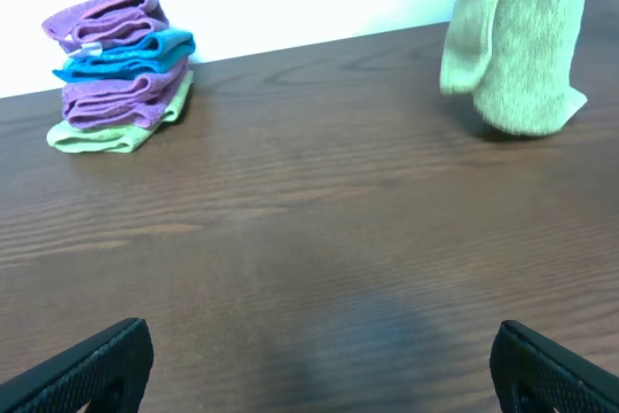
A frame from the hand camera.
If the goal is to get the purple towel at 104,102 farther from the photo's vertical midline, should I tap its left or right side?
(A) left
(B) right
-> (B) right
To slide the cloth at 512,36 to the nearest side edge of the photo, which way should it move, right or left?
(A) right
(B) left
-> (A) right
